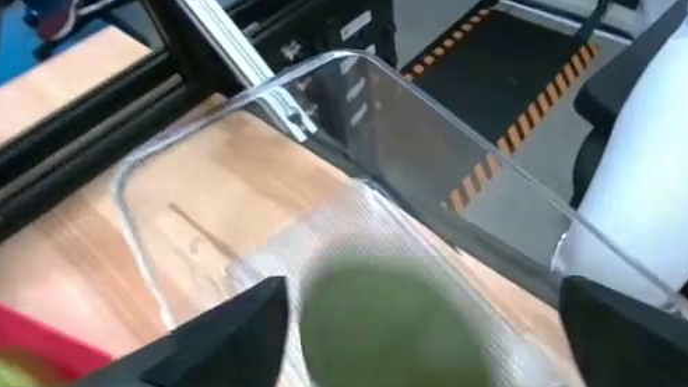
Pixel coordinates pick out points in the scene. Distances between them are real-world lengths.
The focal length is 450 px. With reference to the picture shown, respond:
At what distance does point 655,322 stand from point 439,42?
1.65 meters

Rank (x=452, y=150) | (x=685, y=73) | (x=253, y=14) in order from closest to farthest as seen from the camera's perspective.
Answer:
(x=452, y=150) → (x=253, y=14) → (x=685, y=73)

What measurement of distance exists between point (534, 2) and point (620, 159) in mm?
1282

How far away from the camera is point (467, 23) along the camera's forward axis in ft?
5.39

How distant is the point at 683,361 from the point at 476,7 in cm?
184.0

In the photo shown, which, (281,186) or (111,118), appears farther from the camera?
(111,118)

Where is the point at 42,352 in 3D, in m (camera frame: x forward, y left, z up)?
(0.245, 0.157, -0.084)

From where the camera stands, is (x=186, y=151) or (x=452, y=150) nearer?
(x=452, y=150)

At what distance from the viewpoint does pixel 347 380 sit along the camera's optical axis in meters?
0.25

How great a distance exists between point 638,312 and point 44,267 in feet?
1.23

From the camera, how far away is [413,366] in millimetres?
250

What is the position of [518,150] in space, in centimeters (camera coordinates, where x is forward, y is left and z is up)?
(125.5, -49.5, 12.3)

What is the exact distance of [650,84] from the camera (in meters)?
0.55

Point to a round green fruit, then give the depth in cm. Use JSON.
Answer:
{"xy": [400, 345], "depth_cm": 25.9}

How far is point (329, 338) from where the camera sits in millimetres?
268

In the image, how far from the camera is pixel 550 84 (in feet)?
4.54

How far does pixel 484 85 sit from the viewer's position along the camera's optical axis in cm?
143.0

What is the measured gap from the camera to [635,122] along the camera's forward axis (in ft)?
1.75
